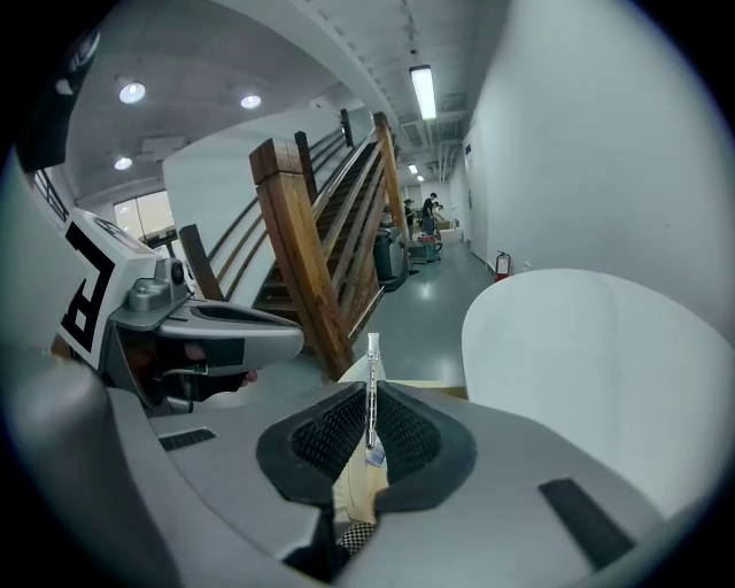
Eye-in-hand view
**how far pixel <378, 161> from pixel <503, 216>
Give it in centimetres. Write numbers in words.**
one hundred sixty-five centimetres

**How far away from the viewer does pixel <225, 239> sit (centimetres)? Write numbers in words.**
one hundred fifty-six centimetres

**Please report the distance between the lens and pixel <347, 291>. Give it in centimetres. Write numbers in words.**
one hundred forty-one centimetres

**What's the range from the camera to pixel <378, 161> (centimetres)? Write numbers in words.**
one hundred ninety centimetres

